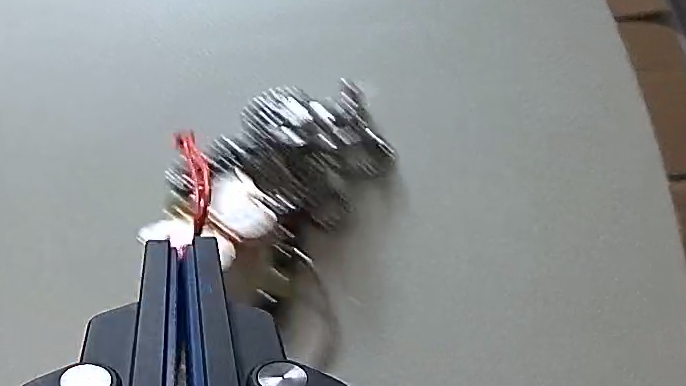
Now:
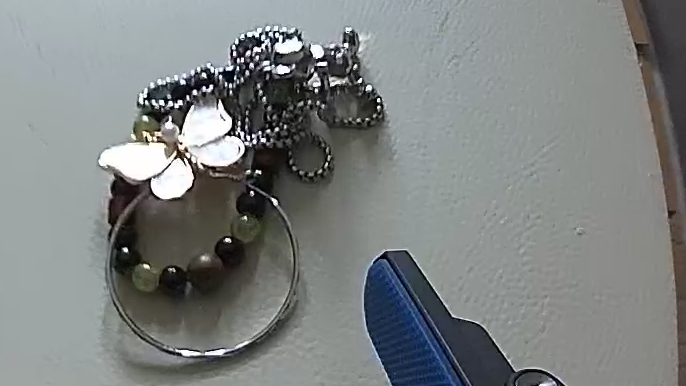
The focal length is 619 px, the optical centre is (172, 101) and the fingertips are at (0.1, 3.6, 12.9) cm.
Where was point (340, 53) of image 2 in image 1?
[346, 109]
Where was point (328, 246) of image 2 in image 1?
[357, 285]
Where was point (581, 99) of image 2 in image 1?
[573, 102]
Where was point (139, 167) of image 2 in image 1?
[179, 238]
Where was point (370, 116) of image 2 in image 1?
[381, 165]
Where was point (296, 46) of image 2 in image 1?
[302, 109]
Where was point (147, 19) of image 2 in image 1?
[167, 103]
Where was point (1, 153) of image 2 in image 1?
[55, 246]
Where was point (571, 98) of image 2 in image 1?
[564, 103]
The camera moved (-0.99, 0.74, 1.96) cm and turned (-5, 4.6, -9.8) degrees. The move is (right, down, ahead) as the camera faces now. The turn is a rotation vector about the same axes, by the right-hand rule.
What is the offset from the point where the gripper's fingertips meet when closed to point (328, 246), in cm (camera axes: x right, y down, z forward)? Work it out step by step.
In image 1: (357, 285)
Lens distortion: large, but it mostly cancels out here
With the camera's turn undone = (357, 285) rotated by (5, -4.6, 9.8) degrees = (273, 248)
Parallax in x = 273 − 328 = -55 px
Pixels from centre = 273 − 172 = 101 px
Depth = (focal length × move right − pixels from centre × move ahead) / parallax = (619 × (-0.99) − 101 × 1.96) / (-55) = (-612.81 − 197.96) / (-55) = -810.77 / (-55) = 14.7 cm
Right of the camera ≈ 3.9 cm
Down from the camera ≈ 3.6 cm
From the fingertips = (right, down, depth) − fingertips = (3.9, 3.6, 14.7) − (0.1, 3.6, 12.9) = (3.8, 0.0, 1.8) cm
Between the fingers? no
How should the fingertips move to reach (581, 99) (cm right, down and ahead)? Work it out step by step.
In image 1: (573, 102)
Lens distortion: large, but it mostly cancels out here
With the camera's turn undone = (573, 102) rotated by (5, -4.6, 9.8) degrees = (504, 110)
Parallax in x = 504 − 581 = -77 px
Pixels from centre = 504 − 172 = 332 px
Depth = (focal length × move right − pixels from centre × move ahead) / parallax = (619 × (-0.99) − 332 × 1.96) / (-77) = (-612.81 − 650.72) / (-77) = -1263.53 / (-77) = 16.4 cm
Right of the camera ≈ 12.9 cm
Down from the camera ≈ -0.1 cm
From the fingertips = (right, down, depth) − fingertips = (12.9, -0.1, 16.4) − (0.1, 3.6, 12.9) = (12.8, -3.7, 3.5) cm
Between the fingers? no
